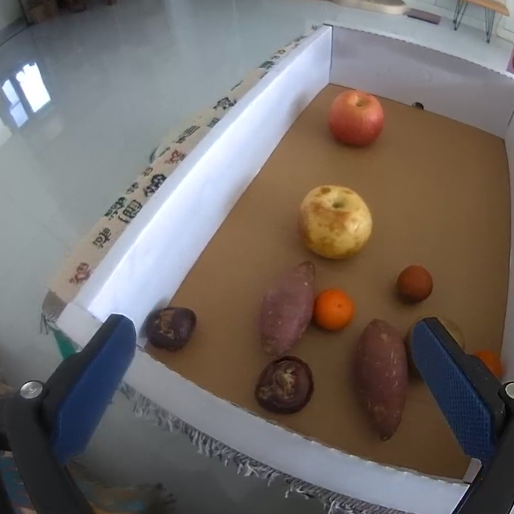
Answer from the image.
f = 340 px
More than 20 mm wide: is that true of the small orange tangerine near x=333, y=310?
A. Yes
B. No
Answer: A. Yes
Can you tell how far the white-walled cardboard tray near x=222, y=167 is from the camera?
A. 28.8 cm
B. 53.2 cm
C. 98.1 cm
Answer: A. 28.8 cm
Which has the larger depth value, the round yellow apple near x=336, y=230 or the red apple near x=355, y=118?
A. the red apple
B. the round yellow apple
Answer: A. the red apple
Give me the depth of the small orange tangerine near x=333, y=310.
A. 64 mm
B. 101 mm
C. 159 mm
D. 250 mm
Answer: D. 250 mm
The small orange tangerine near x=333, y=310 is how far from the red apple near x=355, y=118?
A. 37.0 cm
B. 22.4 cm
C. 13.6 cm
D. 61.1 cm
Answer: B. 22.4 cm
